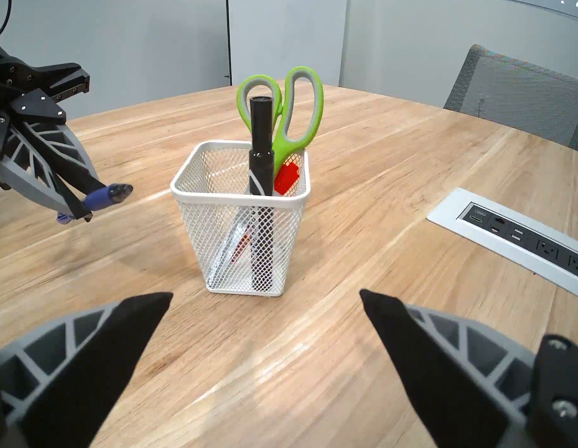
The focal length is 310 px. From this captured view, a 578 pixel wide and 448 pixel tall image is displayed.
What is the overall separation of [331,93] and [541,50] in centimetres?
192.5

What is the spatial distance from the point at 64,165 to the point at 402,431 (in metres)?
0.28

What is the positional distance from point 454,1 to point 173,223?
2675mm

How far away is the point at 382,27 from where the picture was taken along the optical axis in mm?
2454

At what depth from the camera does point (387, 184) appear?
453mm

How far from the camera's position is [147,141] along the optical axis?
56.1 cm

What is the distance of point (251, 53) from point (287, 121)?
2.13 meters

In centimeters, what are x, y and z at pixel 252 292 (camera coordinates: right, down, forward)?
(-3.1, 6.0, 26.9)

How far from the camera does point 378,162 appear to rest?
519mm

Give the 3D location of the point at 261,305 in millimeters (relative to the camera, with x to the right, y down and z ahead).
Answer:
(-23, 70, 266)

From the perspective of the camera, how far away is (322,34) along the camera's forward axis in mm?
2426

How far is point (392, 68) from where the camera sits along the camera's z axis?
2.55 metres

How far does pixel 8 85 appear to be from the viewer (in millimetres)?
162

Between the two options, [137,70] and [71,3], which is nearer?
[71,3]

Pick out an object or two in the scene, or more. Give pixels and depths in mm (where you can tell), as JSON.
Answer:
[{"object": "marker", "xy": [261, 154], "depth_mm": 206}, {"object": "scissors", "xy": [295, 113]}]

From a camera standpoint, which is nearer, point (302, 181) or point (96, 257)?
point (302, 181)

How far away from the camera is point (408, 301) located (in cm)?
27.8

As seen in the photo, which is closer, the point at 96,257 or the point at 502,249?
the point at 96,257
